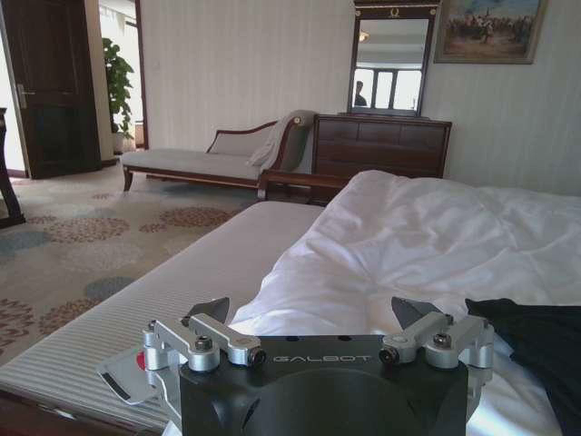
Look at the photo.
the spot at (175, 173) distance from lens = 349cm
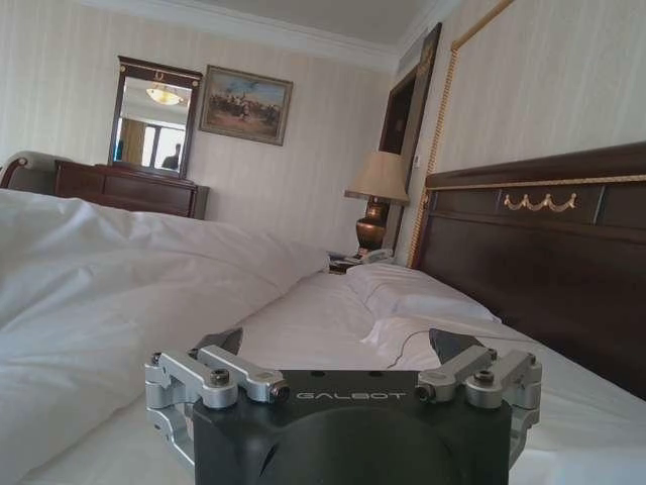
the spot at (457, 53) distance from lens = 225cm
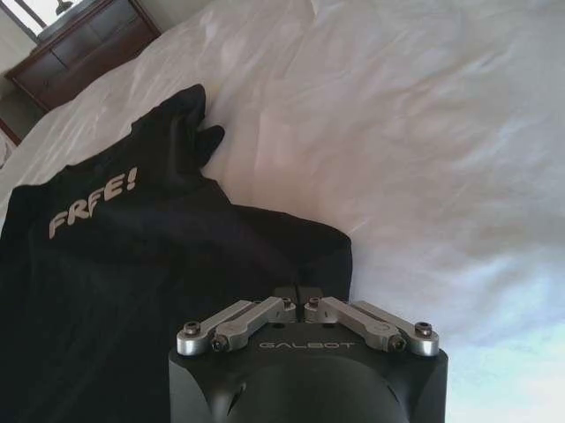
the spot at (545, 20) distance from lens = 31cm
